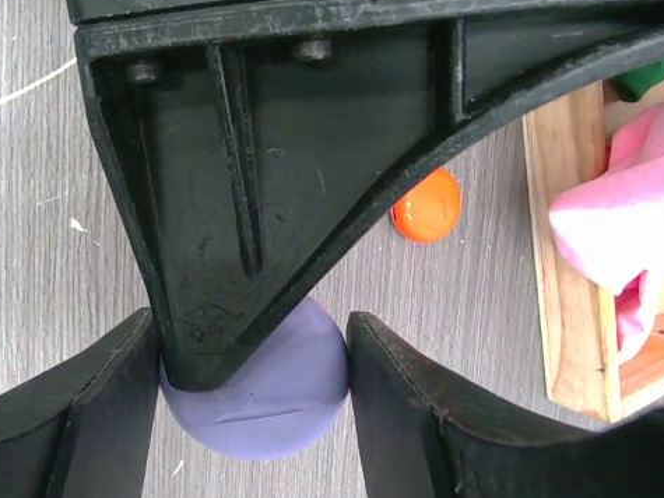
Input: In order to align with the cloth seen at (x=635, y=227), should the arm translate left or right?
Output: right
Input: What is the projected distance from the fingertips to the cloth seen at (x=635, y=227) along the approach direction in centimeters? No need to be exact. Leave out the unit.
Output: 13
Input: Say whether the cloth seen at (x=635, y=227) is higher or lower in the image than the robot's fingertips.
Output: higher
